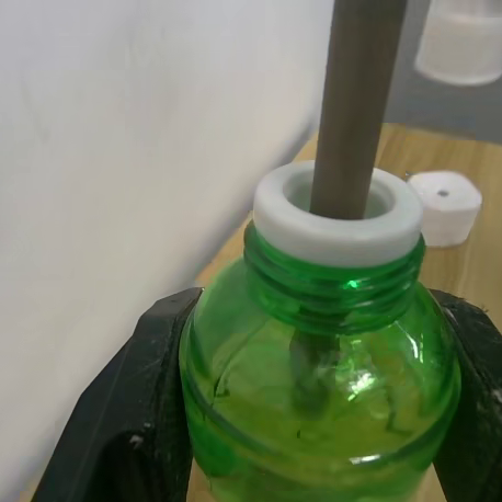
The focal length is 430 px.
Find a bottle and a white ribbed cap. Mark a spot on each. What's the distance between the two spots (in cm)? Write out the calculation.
Bottle: pixel (315, 307), depth: about 6.0 cm
White ribbed cap: pixel (376, 240), depth: about 5.7 cm
Gap across the image: about 1.2 cm
Depth gap = 6.0 - 5.7 = 0.3 cm
Total distance = sqrt(gap across the image^2 + depth gap^2) = sqrt(1.2^2 + 0.3^2) = 1.2 cm
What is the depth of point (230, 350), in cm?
6.3
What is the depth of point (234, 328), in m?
0.064
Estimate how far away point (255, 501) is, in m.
0.067
